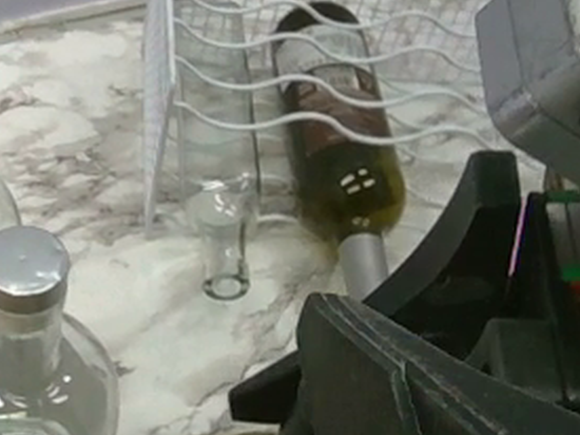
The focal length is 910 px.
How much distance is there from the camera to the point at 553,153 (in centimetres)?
18.3

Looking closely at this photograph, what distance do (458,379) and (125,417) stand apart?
18.26 inches

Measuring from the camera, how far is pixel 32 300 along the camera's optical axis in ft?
1.047

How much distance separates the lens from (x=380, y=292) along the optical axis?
261mm

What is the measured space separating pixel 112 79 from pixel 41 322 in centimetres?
44.1

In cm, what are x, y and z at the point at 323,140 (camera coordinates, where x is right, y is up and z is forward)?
(2.0, 5.2, 64.2)

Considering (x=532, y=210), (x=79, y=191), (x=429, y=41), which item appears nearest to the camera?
(x=532, y=210)

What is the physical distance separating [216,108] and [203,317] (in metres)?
0.193

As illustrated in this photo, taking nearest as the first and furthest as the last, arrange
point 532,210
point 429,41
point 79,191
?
point 532,210 < point 79,191 < point 429,41

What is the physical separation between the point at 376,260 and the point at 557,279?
38.5 cm

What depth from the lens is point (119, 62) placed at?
755 millimetres

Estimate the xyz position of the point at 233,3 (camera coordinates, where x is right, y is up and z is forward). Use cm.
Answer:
(-5.3, 19.5, 83.7)

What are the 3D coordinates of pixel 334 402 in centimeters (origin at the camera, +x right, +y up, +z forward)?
(0.6, -2.7, 13.9)

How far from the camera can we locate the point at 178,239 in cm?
64.7

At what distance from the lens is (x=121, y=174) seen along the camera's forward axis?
0.674 m

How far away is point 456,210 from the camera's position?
23.9cm

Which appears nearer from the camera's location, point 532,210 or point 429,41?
point 532,210

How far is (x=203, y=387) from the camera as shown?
0.575 metres

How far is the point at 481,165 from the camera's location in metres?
0.240

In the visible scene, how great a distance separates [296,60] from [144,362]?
258 mm

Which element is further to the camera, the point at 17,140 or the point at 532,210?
the point at 17,140

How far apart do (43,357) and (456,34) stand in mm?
612
